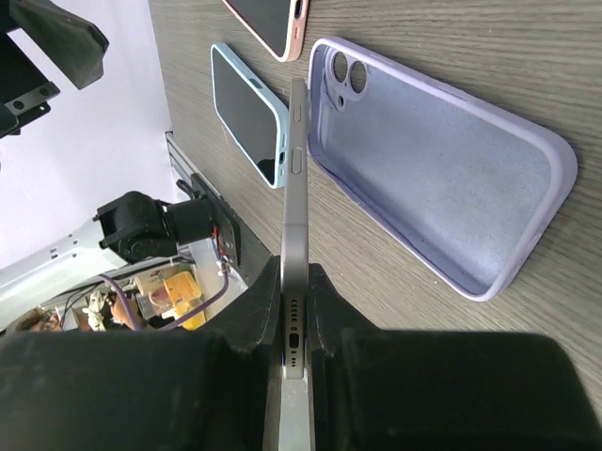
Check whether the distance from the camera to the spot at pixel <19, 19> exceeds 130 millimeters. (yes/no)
Yes
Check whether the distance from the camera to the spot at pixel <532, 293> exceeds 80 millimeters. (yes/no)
Yes
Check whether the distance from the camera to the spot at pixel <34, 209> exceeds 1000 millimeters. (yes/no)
No
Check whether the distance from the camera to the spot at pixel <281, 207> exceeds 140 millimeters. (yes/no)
Yes
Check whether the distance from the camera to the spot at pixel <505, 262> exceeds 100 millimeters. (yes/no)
Yes
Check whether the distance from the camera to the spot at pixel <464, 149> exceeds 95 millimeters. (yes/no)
Yes
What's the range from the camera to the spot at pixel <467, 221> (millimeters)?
161 millimeters
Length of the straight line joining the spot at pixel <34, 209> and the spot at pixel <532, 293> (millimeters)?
842 millimeters
